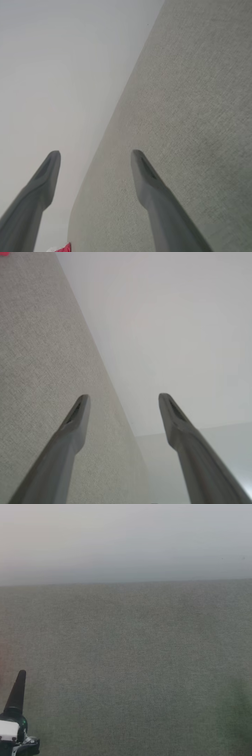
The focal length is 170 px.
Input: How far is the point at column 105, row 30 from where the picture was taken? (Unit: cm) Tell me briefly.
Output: About 49.4 centimetres.
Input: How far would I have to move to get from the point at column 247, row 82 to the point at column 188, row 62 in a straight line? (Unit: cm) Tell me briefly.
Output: ~7.9 centimetres
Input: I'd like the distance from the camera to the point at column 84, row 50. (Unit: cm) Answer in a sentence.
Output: I'd say 51.0 centimetres.
